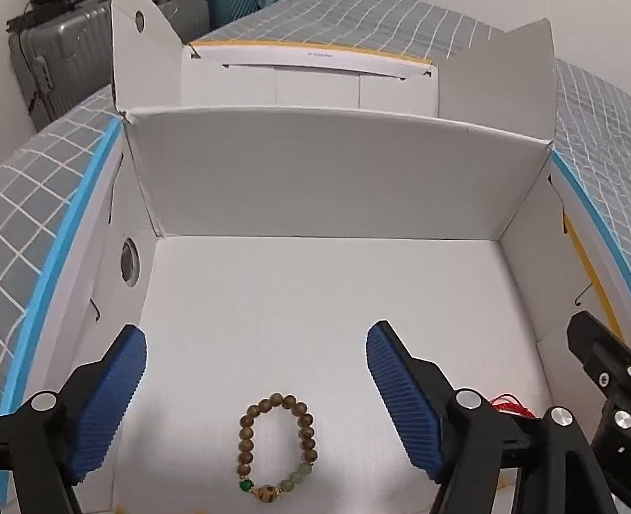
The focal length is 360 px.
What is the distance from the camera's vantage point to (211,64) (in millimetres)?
388

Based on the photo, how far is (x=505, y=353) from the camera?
0.850 feet

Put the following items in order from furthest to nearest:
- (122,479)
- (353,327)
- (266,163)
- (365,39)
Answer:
(365,39)
(353,327)
(266,163)
(122,479)

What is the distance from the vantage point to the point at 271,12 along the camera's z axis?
0.81 metres

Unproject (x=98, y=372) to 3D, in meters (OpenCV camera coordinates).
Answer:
(-0.054, 0.031, 0.076)

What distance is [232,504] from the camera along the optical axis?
17.3 cm

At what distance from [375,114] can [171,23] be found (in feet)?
2.26

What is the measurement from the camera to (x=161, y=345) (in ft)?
0.75

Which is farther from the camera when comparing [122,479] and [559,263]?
[559,263]

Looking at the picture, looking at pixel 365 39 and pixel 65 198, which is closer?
pixel 65 198

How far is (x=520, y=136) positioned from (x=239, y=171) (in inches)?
8.74

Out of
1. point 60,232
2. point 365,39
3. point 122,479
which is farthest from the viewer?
point 365,39

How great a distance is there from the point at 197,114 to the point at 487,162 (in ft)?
0.72

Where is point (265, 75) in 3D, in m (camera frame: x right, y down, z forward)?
(-0.056, -0.227, 0.403)

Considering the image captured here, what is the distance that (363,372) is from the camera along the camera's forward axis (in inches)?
9.42

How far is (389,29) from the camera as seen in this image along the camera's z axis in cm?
80.1

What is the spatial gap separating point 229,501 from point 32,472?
170 millimetres

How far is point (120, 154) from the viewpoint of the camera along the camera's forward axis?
191 mm

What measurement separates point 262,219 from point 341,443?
17.8 centimetres

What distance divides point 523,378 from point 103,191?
32.8 cm

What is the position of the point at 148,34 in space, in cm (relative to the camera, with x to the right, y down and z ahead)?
(-13.6, -19.2, 23.8)

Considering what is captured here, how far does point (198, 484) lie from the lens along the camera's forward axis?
178mm
